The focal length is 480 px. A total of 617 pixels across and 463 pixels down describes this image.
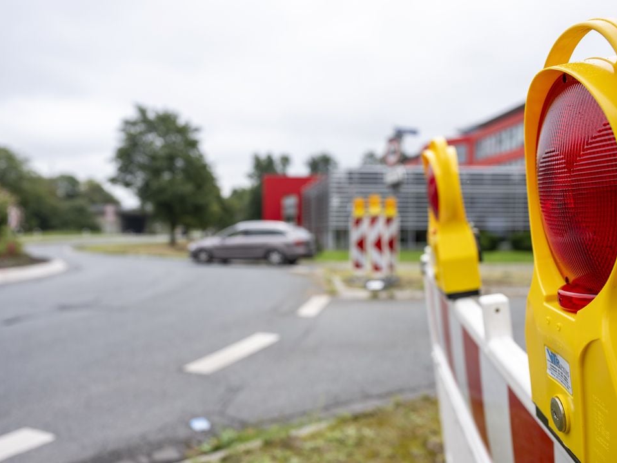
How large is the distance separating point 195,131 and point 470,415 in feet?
104

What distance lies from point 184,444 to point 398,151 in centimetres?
624

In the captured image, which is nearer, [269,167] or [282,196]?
[282,196]

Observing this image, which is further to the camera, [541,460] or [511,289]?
[511,289]

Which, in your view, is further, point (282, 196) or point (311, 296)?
point (282, 196)

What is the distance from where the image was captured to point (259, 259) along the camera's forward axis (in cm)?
1757

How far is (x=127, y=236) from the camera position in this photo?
179ft

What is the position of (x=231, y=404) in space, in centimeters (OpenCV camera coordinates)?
(-58, 130, 365)

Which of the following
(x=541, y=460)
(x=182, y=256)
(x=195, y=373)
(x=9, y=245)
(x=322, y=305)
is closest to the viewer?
(x=541, y=460)

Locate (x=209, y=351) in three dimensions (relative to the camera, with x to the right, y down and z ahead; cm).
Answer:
(-104, 126, 508)

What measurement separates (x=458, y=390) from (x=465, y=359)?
0.20 meters

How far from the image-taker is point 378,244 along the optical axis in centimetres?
893

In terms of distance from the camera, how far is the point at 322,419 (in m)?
3.29

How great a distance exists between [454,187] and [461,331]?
0.44 metres

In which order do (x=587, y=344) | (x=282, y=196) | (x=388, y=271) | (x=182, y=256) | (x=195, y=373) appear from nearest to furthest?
(x=587, y=344), (x=195, y=373), (x=388, y=271), (x=182, y=256), (x=282, y=196)

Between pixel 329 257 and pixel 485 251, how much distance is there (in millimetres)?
16246

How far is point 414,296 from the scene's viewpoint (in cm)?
798

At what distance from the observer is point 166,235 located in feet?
205

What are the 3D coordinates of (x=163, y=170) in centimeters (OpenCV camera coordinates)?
(-872, -366, 2930)

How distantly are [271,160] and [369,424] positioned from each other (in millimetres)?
72817

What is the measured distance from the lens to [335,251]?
21.8m

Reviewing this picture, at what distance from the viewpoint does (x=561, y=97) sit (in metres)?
0.70

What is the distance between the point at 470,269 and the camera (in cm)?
150
